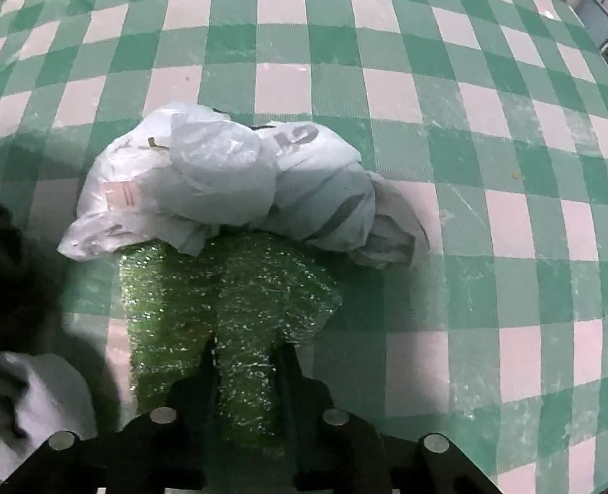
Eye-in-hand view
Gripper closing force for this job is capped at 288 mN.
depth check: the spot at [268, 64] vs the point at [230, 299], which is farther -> spot at [268, 64]
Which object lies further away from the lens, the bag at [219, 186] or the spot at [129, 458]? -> bag at [219, 186]
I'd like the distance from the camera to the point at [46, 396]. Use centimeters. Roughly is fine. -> 8
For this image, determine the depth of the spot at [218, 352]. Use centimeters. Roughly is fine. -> 10
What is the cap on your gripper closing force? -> 288 mN
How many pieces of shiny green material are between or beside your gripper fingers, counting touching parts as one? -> One
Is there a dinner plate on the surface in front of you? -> No
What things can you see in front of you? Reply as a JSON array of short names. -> ["checked tablecloth", "crumpled white plastic bag", "shiny green mesh material", "black gripper fingers", "white item at the left edge"]
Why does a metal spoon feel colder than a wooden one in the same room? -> Metal conducts heat away from your hand faster than wood does.
